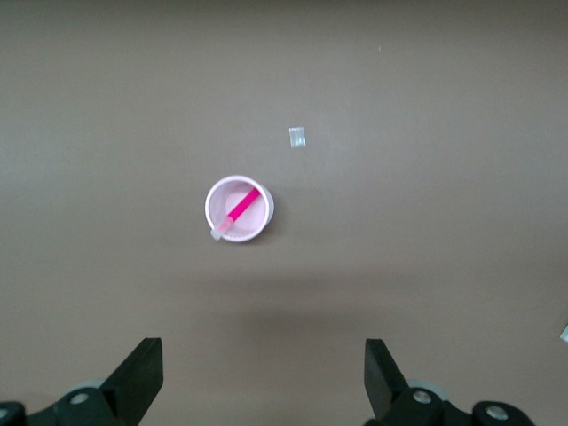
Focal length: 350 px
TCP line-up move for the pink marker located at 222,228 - 0.082 metres to the left, 0.017 metres up.
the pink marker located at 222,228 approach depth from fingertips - 0.328 metres.
